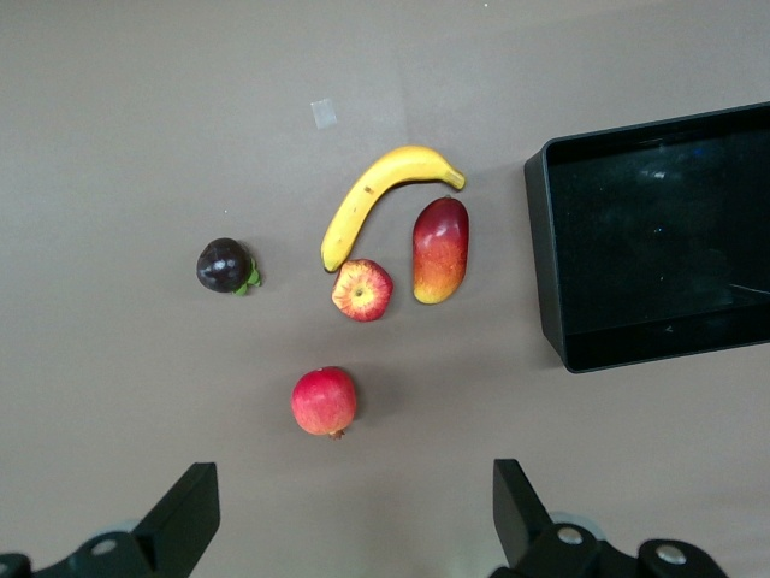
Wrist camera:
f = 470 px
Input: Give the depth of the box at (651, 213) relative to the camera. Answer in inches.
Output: 21.7
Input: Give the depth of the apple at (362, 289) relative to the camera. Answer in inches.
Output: 20.3
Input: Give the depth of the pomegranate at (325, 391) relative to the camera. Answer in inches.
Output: 21.1
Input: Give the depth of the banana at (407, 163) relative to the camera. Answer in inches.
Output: 20.1
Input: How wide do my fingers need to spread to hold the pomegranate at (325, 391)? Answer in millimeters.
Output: 74
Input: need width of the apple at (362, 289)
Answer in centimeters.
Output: 6.4
